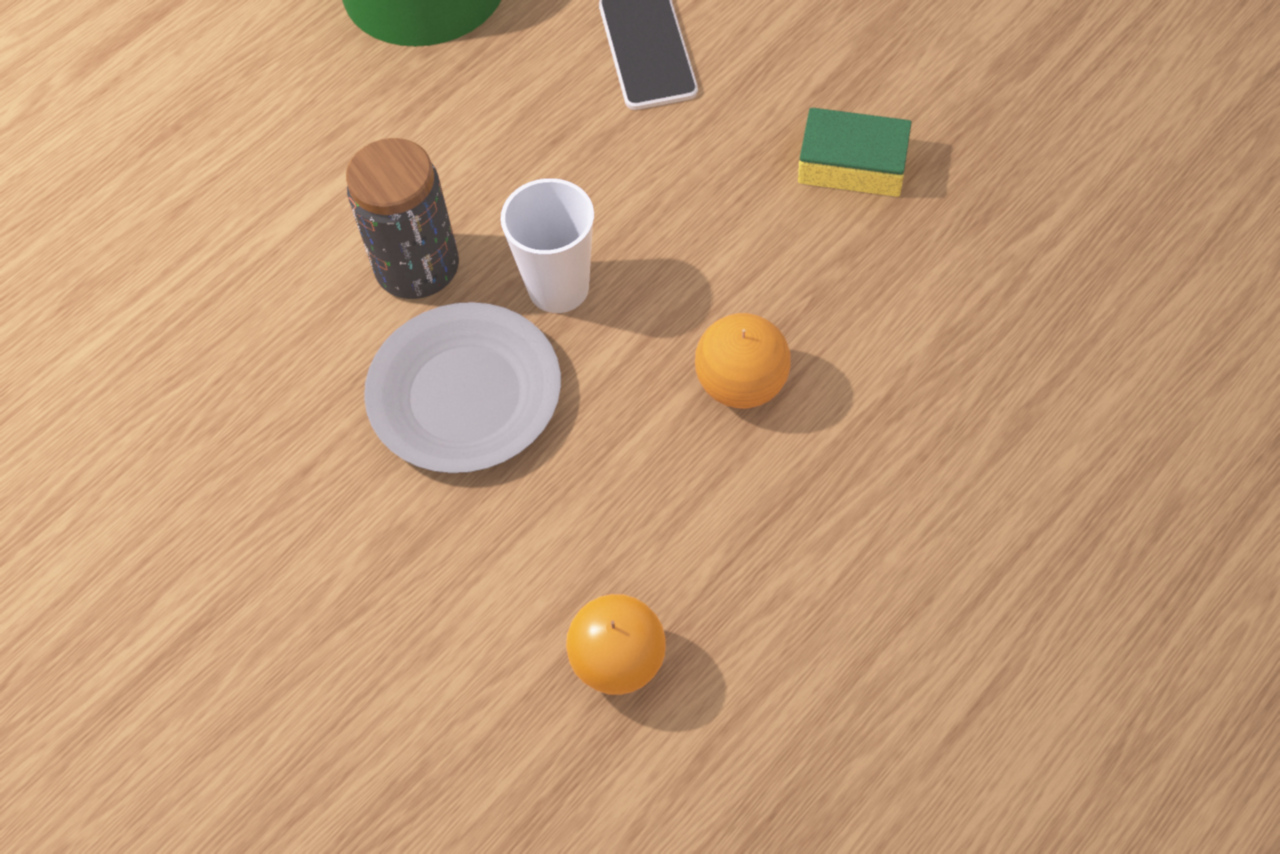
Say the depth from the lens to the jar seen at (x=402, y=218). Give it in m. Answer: about 1.21 m
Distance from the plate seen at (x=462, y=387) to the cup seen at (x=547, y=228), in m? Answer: about 0.15 m
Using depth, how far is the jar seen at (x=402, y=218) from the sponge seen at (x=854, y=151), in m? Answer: about 0.40 m
